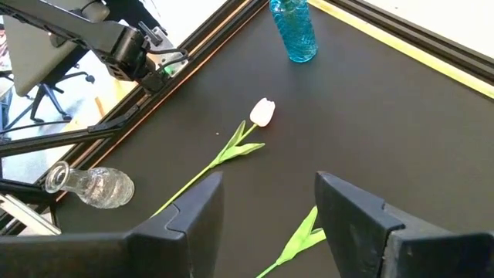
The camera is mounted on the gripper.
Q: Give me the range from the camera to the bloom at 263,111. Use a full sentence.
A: Relative to the camera, the bloom at 263,111 sits at a depth of 415 mm.
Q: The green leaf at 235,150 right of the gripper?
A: No
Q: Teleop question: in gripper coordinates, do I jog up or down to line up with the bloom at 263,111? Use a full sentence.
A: To aim directly at the bloom at 263,111, the end effector must shift, in its own frame, down.
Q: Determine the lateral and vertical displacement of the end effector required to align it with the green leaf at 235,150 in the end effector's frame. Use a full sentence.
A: The alignment correction needed for the green leaf at 235,150 in the tool frame is 39 mm to the left and 109 mm down.
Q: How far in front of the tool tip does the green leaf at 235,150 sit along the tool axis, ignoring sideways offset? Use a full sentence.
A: Along the tool axis, the green leaf at 235,150 sits beyond the tool tip by 289 mm.
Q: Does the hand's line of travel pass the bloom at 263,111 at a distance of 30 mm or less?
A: No
